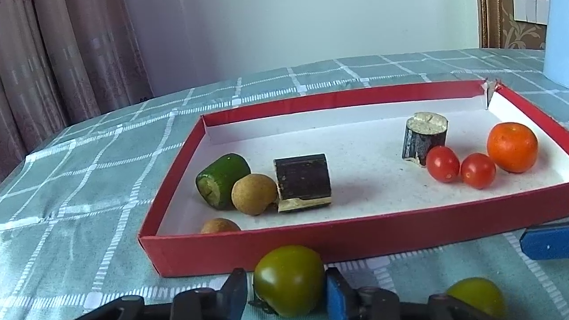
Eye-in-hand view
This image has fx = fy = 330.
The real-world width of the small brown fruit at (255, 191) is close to 0.030 m.
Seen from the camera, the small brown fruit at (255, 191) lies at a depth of 0.213 m.
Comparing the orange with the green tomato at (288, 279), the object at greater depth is the orange.
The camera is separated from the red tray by 0.156 m.
